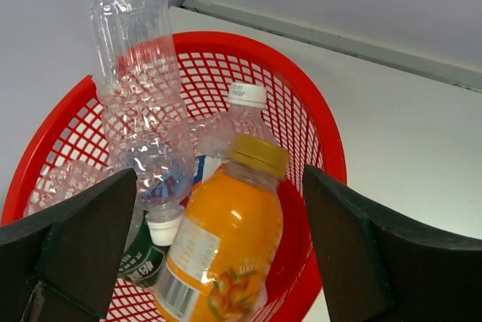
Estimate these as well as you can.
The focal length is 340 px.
Question: Is the bottle located at (207, 290) less than 4 cm from where the fingers end? Yes or no?
Answer: no

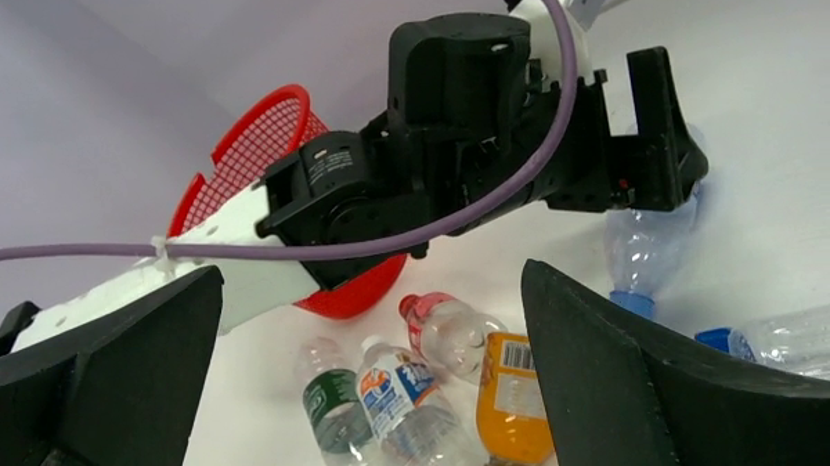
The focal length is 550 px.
Question: Is the orange bottle located at (512, 421) less than 20 cm from where the fingers end? Yes or no?
Answer: no

